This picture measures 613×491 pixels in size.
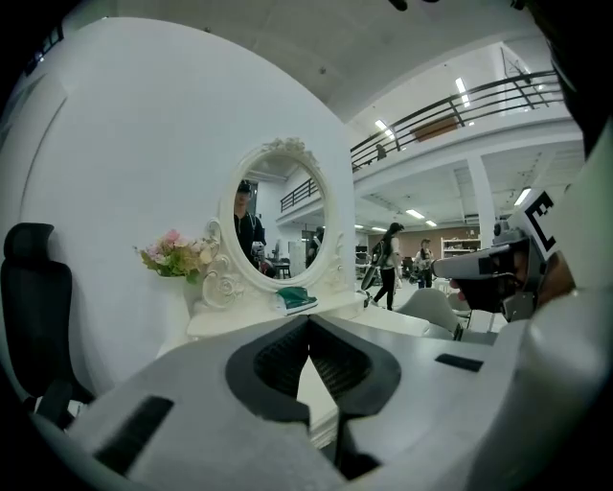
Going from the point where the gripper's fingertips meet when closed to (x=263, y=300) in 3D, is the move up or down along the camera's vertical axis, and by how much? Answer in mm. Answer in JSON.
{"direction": "down", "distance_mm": 169}

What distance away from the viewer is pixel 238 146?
499 millimetres

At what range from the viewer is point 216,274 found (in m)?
0.453

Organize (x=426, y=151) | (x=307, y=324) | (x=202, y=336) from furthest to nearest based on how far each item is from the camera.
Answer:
(x=426, y=151) > (x=202, y=336) > (x=307, y=324)

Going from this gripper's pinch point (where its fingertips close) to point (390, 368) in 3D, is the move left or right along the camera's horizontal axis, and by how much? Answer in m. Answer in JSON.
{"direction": "right", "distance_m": 0.026}

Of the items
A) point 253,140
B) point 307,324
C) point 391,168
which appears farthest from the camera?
point 391,168

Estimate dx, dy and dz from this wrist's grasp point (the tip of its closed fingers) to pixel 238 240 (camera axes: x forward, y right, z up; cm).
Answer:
(38.3, -25.4, 6.8)

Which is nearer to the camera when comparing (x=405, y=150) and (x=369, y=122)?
(x=405, y=150)

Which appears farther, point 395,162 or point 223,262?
point 395,162

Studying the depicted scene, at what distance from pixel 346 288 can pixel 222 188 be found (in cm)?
75.4

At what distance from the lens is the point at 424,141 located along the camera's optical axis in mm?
1670

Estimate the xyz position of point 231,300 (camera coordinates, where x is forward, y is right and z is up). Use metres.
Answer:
(0.469, -0.271, -0.204)

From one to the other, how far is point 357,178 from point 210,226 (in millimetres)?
3642

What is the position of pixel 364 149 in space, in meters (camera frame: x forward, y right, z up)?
(3.283, 1.538, 2.526)

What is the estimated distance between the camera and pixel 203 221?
43.4 centimetres

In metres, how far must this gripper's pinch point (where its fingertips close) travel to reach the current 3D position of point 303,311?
0.446

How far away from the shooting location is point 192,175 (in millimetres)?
414

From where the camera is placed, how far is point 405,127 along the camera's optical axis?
7.241 feet

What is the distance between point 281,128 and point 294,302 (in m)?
0.798

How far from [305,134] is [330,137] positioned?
8.79 inches

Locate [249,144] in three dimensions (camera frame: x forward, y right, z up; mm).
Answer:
(522, -242, 427)

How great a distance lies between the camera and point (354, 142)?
388.6 centimetres

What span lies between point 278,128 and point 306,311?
844 mm

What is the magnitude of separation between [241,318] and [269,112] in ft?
3.047

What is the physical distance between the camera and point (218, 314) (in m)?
0.434

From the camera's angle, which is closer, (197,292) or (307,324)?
(307,324)

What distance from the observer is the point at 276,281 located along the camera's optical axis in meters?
0.558
